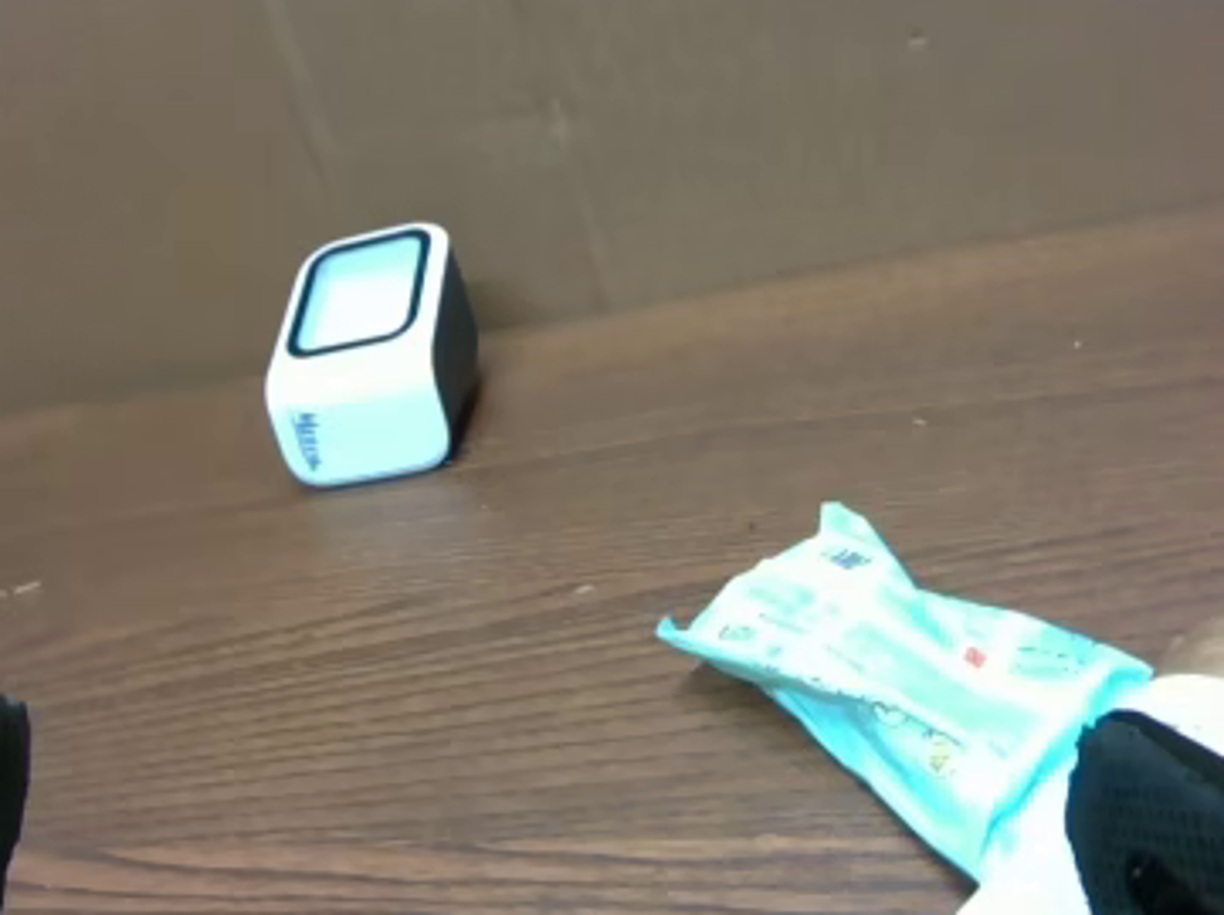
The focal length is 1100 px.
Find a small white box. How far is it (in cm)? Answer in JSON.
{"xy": [374, 350], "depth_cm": 53.0}
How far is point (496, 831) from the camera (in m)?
0.330
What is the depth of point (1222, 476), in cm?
37.6
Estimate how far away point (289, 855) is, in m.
0.344
